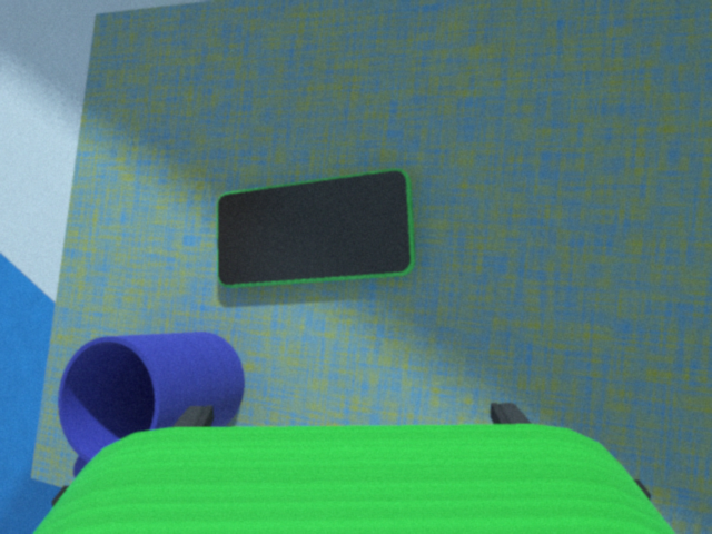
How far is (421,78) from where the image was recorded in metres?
0.335

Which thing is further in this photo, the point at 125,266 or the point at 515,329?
the point at 125,266

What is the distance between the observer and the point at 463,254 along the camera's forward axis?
31.5 cm

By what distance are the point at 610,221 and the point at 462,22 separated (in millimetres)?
160

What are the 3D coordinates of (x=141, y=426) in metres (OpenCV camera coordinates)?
(-0.146, 0.109, 0.341)

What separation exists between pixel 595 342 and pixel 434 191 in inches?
5.18

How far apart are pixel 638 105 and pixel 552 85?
0.049 meters

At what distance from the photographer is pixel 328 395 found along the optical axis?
0.336m

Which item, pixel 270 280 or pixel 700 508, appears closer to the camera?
pixel 700 508

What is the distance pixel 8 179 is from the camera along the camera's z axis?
0.457m

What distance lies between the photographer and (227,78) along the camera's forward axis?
15.20 inches

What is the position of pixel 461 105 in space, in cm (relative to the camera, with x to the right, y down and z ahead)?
(6.8, -10.5, 32.4)

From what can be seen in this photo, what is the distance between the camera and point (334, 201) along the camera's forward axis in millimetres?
338

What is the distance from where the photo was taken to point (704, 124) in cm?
27.8

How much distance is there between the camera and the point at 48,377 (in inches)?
16.46

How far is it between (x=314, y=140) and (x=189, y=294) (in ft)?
0.487
